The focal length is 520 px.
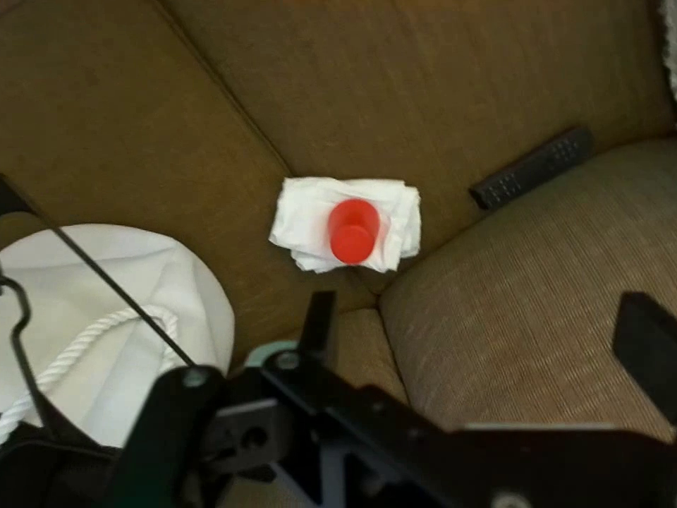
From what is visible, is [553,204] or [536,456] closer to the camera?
[536,456]

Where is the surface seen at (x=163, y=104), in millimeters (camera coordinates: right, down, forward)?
(-227, -195, 697)

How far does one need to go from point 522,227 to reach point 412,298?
0.634ft

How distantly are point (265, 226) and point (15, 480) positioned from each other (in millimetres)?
432

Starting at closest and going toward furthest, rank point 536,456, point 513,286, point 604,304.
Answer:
point 536,456, point 604,304, point 513,286

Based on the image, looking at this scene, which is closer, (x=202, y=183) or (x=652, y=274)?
(x=652, y=274)

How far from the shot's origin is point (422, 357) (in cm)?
71.3

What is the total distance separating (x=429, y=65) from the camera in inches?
26.17

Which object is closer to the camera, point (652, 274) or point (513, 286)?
point (652, 274)

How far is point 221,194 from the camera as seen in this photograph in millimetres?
757

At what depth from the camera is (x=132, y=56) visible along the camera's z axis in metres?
0.67

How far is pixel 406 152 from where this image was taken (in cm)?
72.1

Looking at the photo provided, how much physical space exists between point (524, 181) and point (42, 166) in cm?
67.0

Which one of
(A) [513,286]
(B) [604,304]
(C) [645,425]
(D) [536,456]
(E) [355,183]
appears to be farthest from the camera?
(E) [355,183]

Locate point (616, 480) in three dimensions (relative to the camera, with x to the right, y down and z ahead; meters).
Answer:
(0.045, 0.037, 0.080)

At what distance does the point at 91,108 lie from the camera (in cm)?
70.1

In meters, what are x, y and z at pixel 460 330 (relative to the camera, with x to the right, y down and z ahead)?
(0.163, 0.102, 0.678)

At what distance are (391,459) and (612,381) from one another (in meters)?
0.55

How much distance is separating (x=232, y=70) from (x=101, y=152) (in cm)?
21.6

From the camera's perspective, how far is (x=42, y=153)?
733mm

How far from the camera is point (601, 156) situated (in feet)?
2.31

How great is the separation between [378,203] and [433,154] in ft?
0.34

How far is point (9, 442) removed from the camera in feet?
1.53
